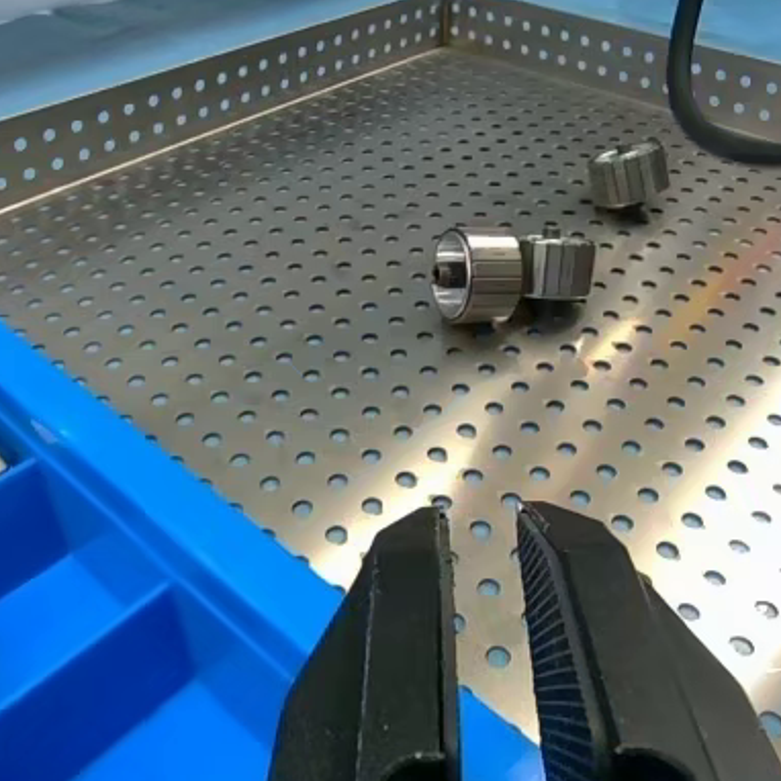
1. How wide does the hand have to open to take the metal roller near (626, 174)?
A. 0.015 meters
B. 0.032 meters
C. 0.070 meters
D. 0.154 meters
B
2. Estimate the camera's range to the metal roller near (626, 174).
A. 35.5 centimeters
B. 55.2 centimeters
A
